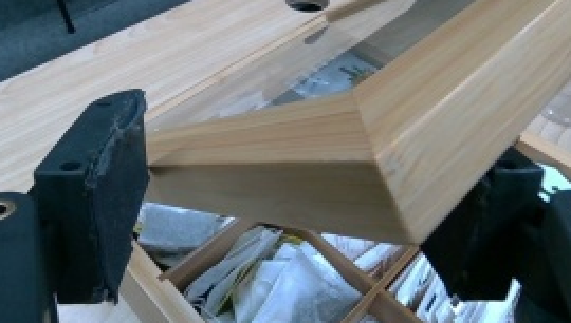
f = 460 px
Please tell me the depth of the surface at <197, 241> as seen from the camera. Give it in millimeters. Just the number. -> 231
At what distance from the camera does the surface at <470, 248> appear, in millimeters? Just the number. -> 85
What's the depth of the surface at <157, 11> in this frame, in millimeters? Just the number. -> 1706
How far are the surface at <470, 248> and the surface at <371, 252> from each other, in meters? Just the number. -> 0.155
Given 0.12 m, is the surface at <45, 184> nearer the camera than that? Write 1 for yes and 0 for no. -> 1
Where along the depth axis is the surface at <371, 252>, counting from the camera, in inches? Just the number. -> 9.3
